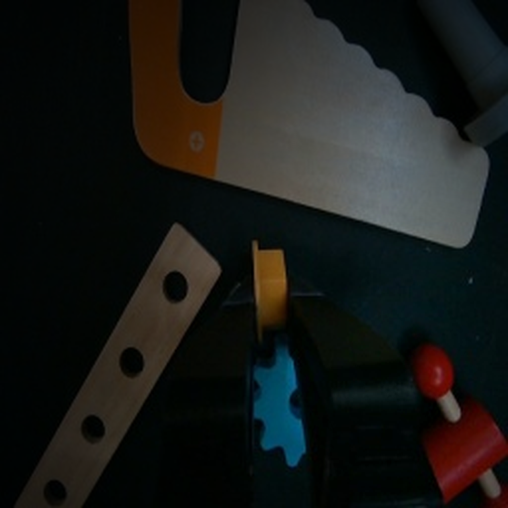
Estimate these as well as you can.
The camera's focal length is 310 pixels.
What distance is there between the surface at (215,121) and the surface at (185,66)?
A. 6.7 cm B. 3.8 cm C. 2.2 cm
C.
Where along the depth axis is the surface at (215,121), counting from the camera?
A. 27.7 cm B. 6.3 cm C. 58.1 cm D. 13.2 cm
D.
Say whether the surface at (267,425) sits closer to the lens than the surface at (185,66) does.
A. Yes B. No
B.
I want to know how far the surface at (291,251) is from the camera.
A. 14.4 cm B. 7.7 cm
A.
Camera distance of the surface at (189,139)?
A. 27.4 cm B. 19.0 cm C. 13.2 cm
C.
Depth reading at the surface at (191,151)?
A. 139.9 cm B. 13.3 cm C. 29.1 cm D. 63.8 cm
B.
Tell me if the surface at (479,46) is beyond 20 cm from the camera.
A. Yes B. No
B.
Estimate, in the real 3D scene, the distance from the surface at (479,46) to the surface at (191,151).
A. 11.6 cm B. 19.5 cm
A.
